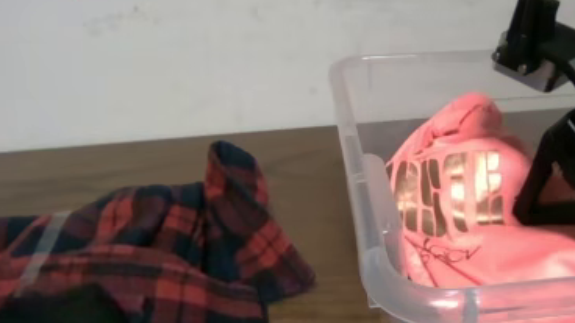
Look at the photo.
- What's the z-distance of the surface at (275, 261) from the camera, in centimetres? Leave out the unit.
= 37.4
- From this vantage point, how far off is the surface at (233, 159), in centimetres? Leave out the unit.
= 40.7
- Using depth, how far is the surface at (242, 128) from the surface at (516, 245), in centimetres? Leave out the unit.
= 42.0
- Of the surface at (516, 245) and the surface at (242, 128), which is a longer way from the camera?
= surface at (242, 128)
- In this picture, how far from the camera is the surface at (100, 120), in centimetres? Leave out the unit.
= 63.7
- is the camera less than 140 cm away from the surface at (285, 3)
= Yes
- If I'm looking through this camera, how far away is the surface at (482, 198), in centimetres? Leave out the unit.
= 31.0
